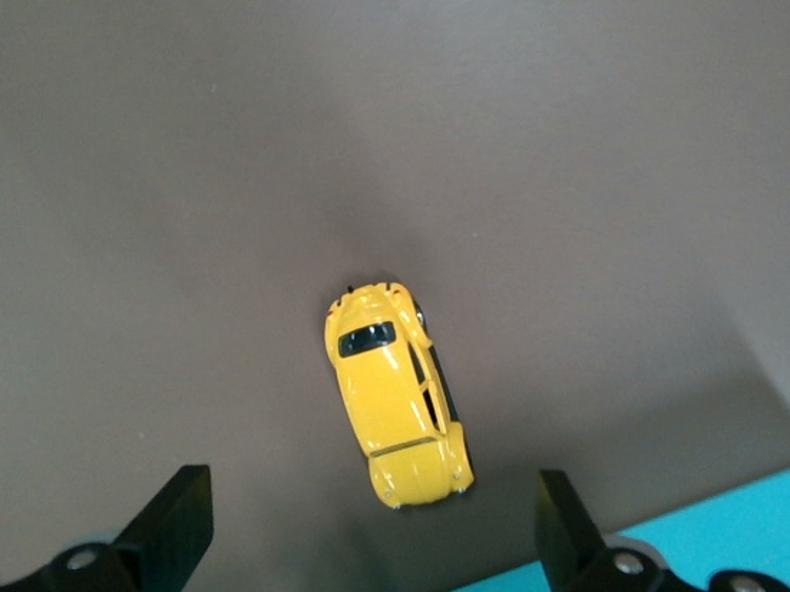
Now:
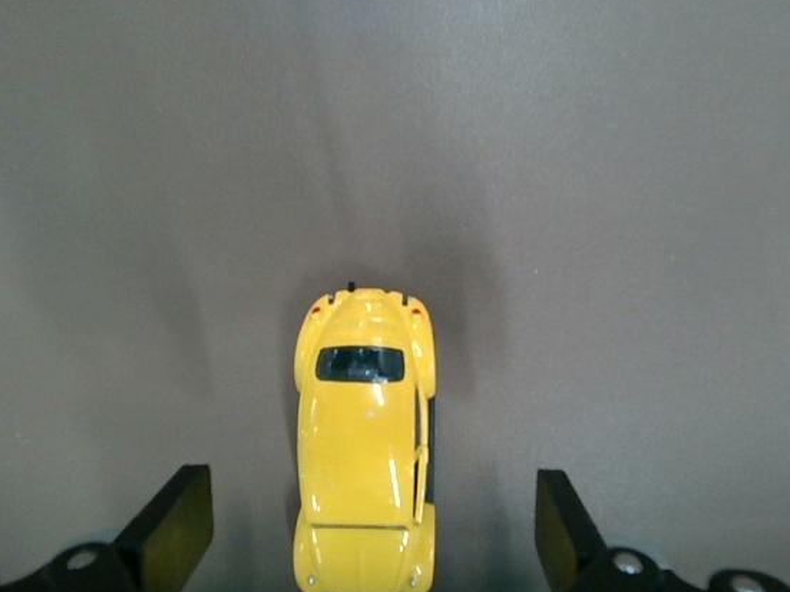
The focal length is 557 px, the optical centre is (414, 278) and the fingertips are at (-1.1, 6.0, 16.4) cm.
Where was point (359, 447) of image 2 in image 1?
[384, 395]
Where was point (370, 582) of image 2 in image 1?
[426, 484]
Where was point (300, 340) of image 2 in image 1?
[326, 336]
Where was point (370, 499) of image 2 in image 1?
[404, 427]
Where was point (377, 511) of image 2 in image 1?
[411, 433]
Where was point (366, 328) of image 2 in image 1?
[364, 314]
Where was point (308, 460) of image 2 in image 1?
[355, 413]
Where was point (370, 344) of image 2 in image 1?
[369, 324]
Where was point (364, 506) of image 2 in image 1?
[402, 433]
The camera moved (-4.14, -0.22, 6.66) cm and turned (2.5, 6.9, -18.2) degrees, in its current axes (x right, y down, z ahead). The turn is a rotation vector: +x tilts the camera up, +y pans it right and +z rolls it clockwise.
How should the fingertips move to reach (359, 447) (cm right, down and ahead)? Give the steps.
Match in image 1: (384, 395)
Lens distortion: small
Corrected for the turn = (384, 395) rotated by (-2.5, -6.9, 18.2) degrees = (276, 396)
Parallax in x = 276 − 359 = -83 px
Pixels from centre = 276 − 414 = -138 px
Depth = (focal length × move right − pixels from centre × move ahead) ÷ parallax = (557 × (-4.14) − (-138) × 6.66) ÷ (-83) = (-2305.98 − (-919.08)) ÷ (-83) = -1386.9 ÷ (-83) = 16.7 cm
Right of the camera = (x − centre x) × depth ÷ focal length = (359 − 414) × 16.7 ÷ 557 = -1.6 cm
Down from the camera = (y − centre y) × depth ÷ focal length = (447 − 278) × 16.7 ÷ 557 = 5.1 cm
Offset = (right, down, depth) − fingertips = (-1.6, 5.1, 16.7) − (-1.1, 6.0, 16.4) = (-0.5, -0.9, 0.3) cm
Would the fingertips close on that exact spot? yes
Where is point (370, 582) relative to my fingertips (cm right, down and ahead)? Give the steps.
Match in image 1: (426, 484)
Lens distortion: small
Corrected for the turn = (426, 484) rotated by (-2.5, -6.9, 18.2) degrees = (289, 497)
Parallax in y = 497 − 582 = -85 px
Pixels from centre = 497 − 278 = 219 px
Depth = (focal length × move down − pixels from centre × move ahead) ÷ parallax = (557 × (-0.22) − 219 × 6.66) ÷ (-85) = (-122.54 − 1458.54) ÷ (-85) = -1581.08 ÷ (-85) = 18.6 cm
Right of the camera ≈ -1.5 cm
Down from the camera ≈ 10.3 cm
Offset = (right, down, depth) − fingertips = (-1.5, 10.3, 18.6) − (-1.1, 6.0, 16.4) = (-0.4, 4.3, 2.2) cm
Would the fingertips close on that exact spot? no
